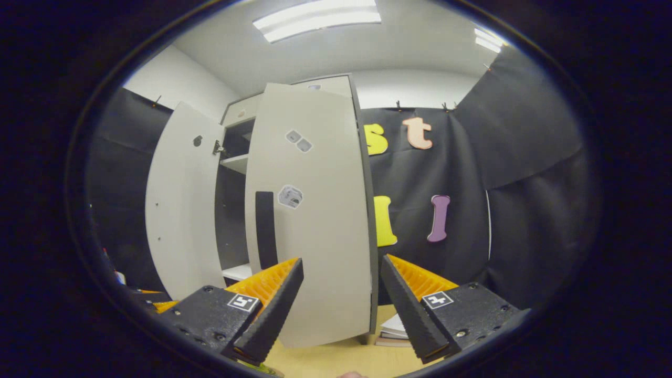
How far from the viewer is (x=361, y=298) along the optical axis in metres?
0.341

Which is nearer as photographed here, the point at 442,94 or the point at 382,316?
the point at 382,316

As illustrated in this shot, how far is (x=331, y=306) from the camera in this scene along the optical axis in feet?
1.074

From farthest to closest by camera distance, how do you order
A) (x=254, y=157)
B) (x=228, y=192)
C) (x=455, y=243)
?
(x=455, y=243) > (x=228, y=192) > (x=254, y=157)

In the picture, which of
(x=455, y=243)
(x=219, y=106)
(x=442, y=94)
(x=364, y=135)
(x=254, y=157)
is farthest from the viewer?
(x=219, y=106)

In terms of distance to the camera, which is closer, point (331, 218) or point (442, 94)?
point (331, 218)

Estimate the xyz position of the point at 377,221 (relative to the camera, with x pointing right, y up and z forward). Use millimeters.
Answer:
(209, -166, 827)

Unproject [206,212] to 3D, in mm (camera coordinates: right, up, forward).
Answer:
(-414, -71, 411)

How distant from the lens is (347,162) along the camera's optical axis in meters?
0.387

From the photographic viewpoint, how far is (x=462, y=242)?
0.713 m

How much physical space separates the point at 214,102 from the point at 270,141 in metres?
1.678

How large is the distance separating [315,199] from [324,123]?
21.7cm

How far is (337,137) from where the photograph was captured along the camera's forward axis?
392 mm

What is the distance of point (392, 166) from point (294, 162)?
0.676m

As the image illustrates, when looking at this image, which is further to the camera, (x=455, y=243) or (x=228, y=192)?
(x=455, y=243)

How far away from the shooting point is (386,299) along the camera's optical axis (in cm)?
75.7

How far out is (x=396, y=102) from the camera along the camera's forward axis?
39.74 inches

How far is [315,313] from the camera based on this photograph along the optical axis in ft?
1.039

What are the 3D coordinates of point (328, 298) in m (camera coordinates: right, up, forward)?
(-0.020, -0.286, 0.330)

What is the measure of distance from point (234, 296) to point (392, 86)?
5.156ft

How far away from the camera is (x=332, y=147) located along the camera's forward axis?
0.384 meters

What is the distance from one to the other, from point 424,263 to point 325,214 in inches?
29.55

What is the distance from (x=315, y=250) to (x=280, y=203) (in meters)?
0.135
